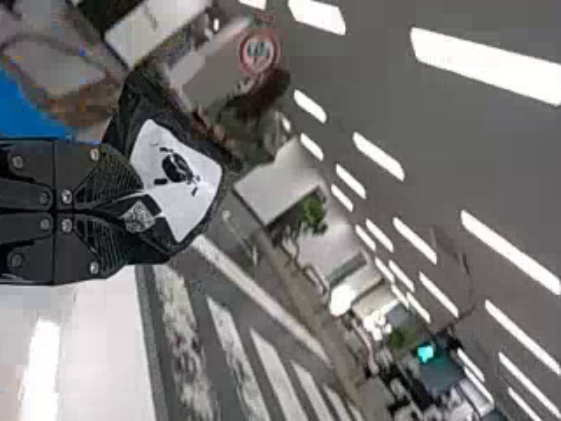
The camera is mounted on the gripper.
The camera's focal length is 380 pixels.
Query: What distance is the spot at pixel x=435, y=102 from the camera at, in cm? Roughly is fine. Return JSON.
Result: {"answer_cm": 352}
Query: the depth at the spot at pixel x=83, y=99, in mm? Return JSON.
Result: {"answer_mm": 1843}
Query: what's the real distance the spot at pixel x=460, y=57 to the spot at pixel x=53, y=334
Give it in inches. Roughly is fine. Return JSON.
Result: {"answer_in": 121}
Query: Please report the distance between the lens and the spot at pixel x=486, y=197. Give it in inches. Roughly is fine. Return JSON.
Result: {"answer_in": 149}
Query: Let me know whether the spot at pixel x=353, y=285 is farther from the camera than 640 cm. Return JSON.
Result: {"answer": true}
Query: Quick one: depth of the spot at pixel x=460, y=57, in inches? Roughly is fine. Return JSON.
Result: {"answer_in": 109}
